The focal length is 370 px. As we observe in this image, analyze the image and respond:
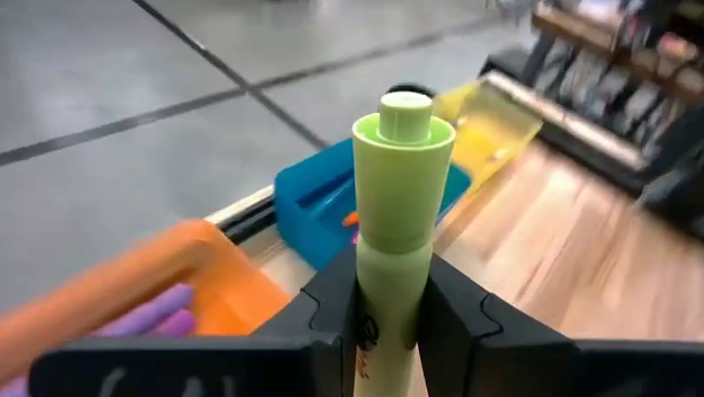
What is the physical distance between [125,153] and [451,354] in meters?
1.74

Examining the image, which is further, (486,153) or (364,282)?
(486,153)

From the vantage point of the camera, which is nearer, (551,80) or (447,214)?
(447,214)

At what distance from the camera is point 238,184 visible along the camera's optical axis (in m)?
1.53

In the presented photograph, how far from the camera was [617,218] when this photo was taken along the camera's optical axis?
52.8 centimetres

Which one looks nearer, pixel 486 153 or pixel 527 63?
pixel 486 153

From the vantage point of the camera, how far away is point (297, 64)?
7.977ft

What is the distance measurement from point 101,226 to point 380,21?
2996 millimetres

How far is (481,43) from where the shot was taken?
3.60 meters

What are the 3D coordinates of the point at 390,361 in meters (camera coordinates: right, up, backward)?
(0.010, -0.041, -0.091)

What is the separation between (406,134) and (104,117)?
194.4 cm

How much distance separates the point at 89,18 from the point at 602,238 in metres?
2.81

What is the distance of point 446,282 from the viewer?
0.08 meters

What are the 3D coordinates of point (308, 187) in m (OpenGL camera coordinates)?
(-0.045, 0.011, -0.375)

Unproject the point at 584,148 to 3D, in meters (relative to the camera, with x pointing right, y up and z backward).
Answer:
(0.405, 0.087, -0.629)

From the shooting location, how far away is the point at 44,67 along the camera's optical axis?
1.78 metres

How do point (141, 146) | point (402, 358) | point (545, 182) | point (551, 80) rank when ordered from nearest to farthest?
point (402, 358), point (545, 182), point (141, 146), point (551, 80)

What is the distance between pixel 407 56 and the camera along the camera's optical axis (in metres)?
2.98

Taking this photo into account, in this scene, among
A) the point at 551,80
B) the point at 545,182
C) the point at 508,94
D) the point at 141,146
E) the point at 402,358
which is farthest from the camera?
the point at 551,80

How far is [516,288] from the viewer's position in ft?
1.27

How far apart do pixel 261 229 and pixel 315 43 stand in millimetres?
2693

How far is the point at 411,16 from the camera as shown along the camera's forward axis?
374.3 cm

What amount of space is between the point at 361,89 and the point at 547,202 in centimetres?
202.9
